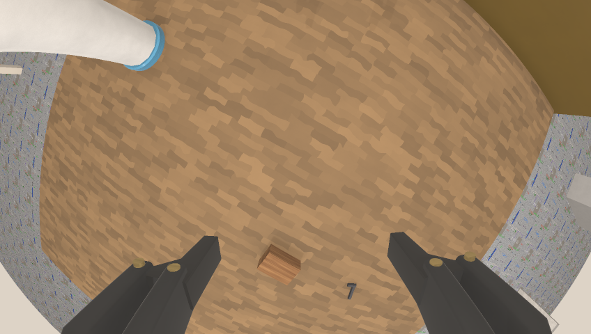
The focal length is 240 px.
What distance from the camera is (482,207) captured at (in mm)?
377

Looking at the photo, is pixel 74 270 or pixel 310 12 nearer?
pixel 310 12

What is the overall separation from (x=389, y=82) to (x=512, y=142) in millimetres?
306

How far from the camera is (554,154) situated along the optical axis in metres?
1.223

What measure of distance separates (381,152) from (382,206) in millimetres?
89

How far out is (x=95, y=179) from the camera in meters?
0.380

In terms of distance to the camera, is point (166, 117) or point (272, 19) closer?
point (272, 19)

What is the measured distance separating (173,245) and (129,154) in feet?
0.619

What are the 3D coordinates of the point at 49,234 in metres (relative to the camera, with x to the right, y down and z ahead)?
(-0.712, 0.195, 0.419)

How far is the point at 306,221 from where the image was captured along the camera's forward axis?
0.385 meters

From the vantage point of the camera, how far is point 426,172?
0.365 metres

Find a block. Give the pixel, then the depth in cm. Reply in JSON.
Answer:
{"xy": [279, 264], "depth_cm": 37.0}

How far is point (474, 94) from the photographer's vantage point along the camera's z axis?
1.098 feet

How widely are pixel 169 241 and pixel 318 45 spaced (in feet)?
1.409

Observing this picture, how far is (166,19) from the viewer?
0.319 m

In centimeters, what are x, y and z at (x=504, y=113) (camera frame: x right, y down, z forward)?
(40.8, -10.4, 33.8)

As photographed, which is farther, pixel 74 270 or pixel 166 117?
pixel 74 270

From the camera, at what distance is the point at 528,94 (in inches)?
12.86

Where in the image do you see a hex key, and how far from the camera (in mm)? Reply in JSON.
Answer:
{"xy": [351, 290], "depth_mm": 406}
